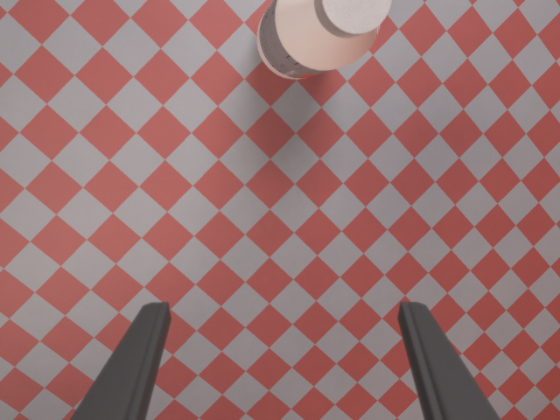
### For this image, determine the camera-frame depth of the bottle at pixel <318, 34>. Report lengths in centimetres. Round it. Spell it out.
Twenty-two centimetres.

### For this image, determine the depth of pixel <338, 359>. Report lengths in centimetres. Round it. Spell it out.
Thirty-seven centimetres.

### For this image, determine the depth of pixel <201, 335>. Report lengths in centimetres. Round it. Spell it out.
Thirty-five centimetres.

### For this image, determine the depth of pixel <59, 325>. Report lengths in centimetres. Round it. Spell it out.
Thirty-three centimetres.

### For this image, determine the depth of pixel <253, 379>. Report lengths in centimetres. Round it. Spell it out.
Thirty-six centimetres.

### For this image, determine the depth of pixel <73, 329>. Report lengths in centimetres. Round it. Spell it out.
Thirty-three centimetres.

